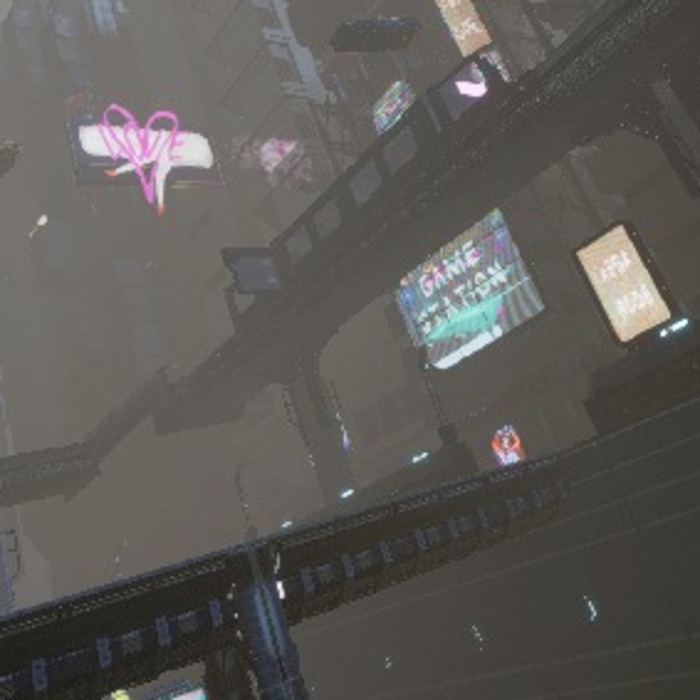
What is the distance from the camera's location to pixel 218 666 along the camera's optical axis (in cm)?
2206

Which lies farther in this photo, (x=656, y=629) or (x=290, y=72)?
(x=290, y=72)

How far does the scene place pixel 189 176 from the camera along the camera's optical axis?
70441mm

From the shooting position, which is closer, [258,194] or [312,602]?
[312,602]

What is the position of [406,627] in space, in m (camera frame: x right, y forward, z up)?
(2.33, 36.33, -11.19)

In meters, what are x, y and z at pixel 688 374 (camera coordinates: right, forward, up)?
(10.43, 25.23, -0.55)

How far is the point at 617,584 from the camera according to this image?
92.1 ft

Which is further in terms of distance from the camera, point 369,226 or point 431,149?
point 369,226

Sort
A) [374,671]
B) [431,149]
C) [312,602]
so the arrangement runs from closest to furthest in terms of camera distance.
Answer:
[312,602]
[431,149]
[374,671]

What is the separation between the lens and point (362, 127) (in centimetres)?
4964

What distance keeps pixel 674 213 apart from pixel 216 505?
5469cm

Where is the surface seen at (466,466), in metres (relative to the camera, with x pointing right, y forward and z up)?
(4.81, 34.79, -4.52)

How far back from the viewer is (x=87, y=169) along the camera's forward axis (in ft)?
213

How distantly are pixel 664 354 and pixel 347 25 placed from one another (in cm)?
1944

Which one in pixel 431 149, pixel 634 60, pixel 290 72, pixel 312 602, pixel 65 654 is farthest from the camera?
pixel 290 72

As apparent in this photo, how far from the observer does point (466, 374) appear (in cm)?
4614

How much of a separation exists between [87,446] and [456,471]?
21.7 meters

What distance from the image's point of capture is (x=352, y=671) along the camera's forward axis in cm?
3952

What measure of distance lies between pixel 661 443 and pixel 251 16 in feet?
186

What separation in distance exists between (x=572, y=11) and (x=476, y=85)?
9.60m

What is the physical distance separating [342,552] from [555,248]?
2651 centimetres

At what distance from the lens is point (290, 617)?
21.6 m

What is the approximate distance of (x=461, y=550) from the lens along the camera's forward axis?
25445mm
